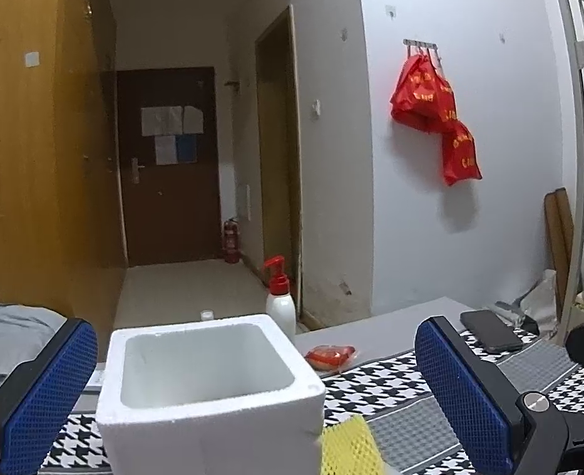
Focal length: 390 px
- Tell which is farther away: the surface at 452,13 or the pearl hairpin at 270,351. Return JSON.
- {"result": null}
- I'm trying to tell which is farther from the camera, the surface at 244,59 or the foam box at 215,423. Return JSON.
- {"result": "surface at 244,59"}
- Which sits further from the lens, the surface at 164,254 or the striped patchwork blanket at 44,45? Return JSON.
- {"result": null}
